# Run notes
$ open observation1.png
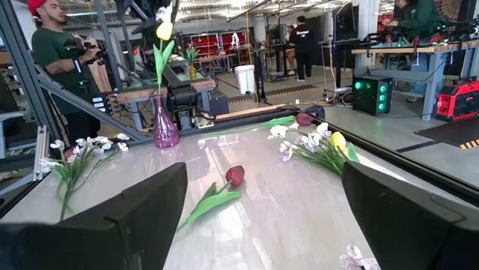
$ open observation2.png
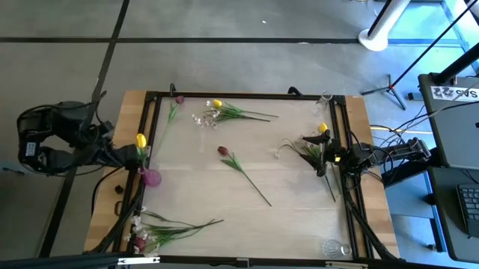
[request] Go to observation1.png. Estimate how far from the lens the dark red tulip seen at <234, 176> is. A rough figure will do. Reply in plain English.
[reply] The distance from the camera to the dark red tulip seen at <234, 176> is 0.44 m.
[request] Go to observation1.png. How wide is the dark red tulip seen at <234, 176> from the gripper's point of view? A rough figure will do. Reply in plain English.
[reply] Side to side, the width of the dark red tulip seen at <234, 176> is about 0.04 m.
